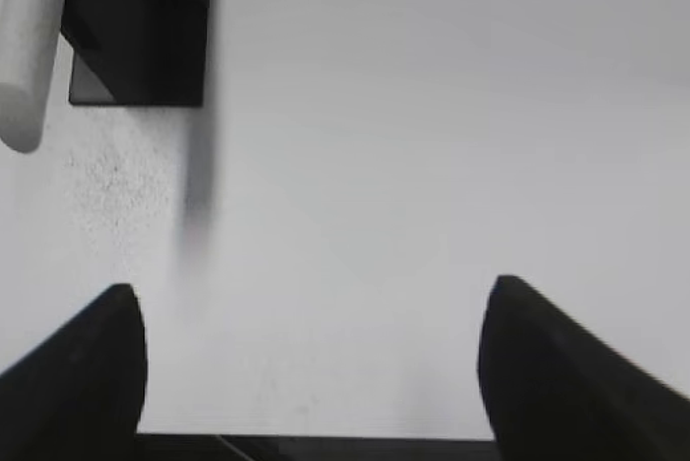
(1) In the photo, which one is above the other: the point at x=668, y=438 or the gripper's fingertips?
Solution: the gripper's fingertips
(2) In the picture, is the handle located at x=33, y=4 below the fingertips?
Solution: no
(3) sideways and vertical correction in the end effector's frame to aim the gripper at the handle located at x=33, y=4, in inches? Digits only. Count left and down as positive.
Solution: [4.0, -1.5]
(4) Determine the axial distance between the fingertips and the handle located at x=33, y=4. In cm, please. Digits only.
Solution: 15.4
